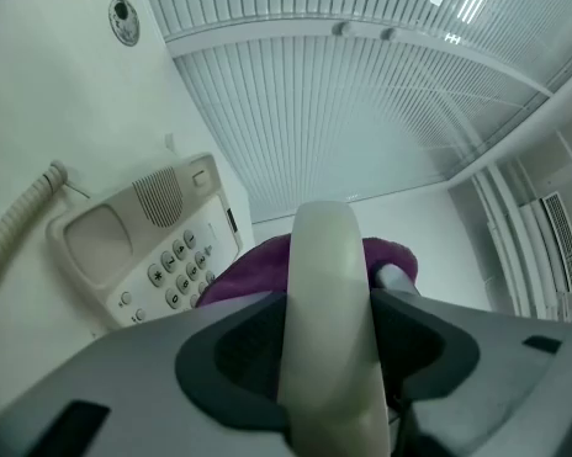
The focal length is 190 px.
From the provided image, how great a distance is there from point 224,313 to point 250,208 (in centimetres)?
103.3

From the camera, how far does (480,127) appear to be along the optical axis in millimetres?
558

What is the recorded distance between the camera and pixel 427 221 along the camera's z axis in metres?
1.266

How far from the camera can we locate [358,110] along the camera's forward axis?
0.474 metres

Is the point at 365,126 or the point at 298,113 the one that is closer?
the point at 298,113

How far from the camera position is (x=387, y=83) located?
0.370 m

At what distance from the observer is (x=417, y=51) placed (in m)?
0.259

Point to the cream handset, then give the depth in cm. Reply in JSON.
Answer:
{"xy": [329, 340], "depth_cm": 8.2}

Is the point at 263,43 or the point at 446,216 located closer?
the point at 263,43

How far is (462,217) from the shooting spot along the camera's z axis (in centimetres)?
127.3

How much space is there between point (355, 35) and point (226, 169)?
53.6cm

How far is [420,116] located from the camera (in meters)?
0.502

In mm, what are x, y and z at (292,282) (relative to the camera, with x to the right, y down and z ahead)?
(3, 30, 103)

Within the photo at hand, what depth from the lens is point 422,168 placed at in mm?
953

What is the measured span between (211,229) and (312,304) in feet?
0.645

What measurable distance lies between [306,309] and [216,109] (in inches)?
20.26

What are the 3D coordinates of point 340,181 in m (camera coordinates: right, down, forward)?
(0.296, -0.256, 0.965)

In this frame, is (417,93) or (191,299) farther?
(417,93)
